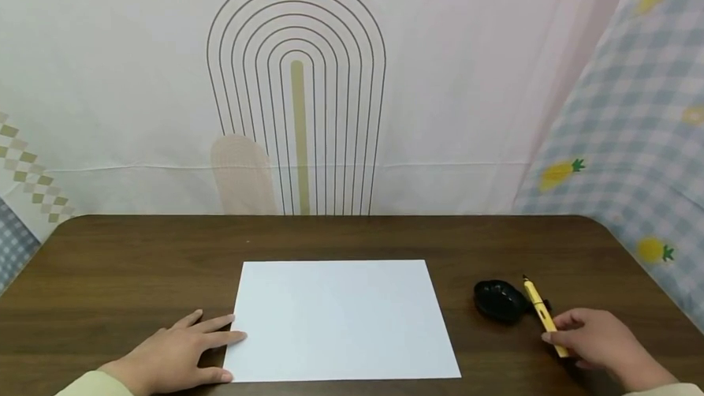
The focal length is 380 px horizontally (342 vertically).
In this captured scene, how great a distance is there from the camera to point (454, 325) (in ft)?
1.738

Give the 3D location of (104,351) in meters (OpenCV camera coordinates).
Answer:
(-0.327, 0.224, 0.467)

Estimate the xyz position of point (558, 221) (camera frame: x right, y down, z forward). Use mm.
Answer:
(385, 50, 732)

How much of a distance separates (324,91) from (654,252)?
0.624 metres

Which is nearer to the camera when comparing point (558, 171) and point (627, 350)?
point (627, 350)

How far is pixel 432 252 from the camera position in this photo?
0.643m

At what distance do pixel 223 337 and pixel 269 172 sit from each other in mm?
304

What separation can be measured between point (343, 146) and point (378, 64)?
0.149 m

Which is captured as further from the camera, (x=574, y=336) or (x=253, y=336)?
(x=253, y=336)

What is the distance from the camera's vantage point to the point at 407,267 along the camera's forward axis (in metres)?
0.614

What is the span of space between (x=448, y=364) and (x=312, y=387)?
0.568ft

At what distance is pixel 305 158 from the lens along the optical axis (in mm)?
626

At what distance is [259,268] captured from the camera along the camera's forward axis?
23.28 inches

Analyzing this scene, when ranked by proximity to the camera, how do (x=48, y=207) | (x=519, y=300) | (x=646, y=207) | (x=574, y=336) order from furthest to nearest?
(x=646, y=207) > (x=48, y=207) > (x=519, y=300) > (x=574, y=336)

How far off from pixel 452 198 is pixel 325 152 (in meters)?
0.258

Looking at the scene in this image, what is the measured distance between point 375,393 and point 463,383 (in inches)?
4.29

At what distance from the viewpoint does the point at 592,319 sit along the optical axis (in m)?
0.454

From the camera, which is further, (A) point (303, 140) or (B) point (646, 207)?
(B) point (646, 207)

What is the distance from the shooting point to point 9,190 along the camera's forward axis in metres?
0.560

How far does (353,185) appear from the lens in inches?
26.54

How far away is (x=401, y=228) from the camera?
704 millimetres

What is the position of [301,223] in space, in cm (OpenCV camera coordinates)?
(-9.4, 5.3, 69.5)

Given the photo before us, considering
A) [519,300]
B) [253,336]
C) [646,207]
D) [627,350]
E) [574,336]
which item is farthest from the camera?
[646,207]
